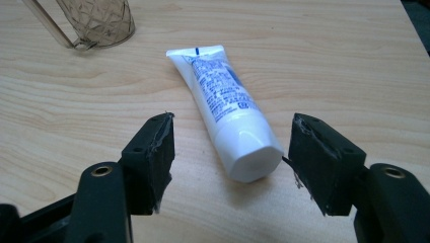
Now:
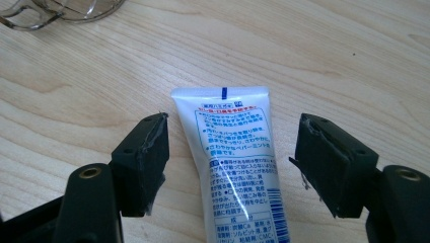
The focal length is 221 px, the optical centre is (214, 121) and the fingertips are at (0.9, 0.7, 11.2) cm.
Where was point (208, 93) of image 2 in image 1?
[188, 51]
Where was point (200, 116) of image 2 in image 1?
[189, 66]
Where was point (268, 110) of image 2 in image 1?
[226, 57]
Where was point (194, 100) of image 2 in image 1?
[181, 54]
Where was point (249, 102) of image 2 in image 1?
[213, 52]
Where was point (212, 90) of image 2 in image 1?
[190, 50]
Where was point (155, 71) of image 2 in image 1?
[156, 57]
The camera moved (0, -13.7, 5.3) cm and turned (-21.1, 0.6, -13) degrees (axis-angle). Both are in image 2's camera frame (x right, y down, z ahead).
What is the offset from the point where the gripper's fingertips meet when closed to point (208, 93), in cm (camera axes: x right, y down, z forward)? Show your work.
In image 1: (188, 51)
Lens distortion: small
With the camera's turn undone = (188, 51) rotated by (21.1, -0.6, 13) degrees = (210, -61)
Disparity in y = -61 − 93 = -154 px
Pixels from centre = -61 − 121 = -182 px
Depth = (focal length × move down − pixels from centre × move ahead) / disparity = (221 × (-13.7) − (-182) × 5.3) / (-154) = (-3027.7 − (-964.6)) / (-154) = -2063.1 / (-154) = 13.4 cm
Right of the camera = (x − centre x) × depth / focal length = (208 − 214) × 13.4 / 221 = -0.4 cm
Down from the camera = (y − centre y) × depth / focal length = (93 − 121) × 13.4 / 221 = -1.7 cm
Offset = (right, down, depth) − fingertips = (-0.4, -1.7, 13.4) − (0.9, 0.7, 11.2) = (-1.3, -2.4, 2.2) cm
Would the fingertips close on that exact spot? no
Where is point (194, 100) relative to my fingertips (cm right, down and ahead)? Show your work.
In image 1: (181, 54)
Lens distortion: small
With the camera's turn undone = (181, 54) rotated by (21.1, -0.6, 13) degrees = (201, -59)
Disparity in y = -59 − 100 = -159 px
Pixels from centre = -59 − 121 = -180 px
Depth = (focal length × move down − pixels from centre × move ahead) / disparity = (221 × (-13.7) − (-180) × 5.3) / (-159) = (-3027.7 − (-954)) / (-159) = -2073.7 / (-159) = 13.0 cm
Right of the camera = (x − centre x) × depth / focal length = (194 − 214) × 13.0 / 221 = -1.2 cm
Down from the camera = (y − centre y) × depth / focal length = (100 − 121) × 13.0 / 221 = -1.2 cm
Offset = (right, down, depth) − fingertips = (-1.2, -1.2, 13.0) − (0.9, 0.7, 11.2) = (-2.1, -1.9, 1.8) cm
Would the fingertips close on that exact spot? no
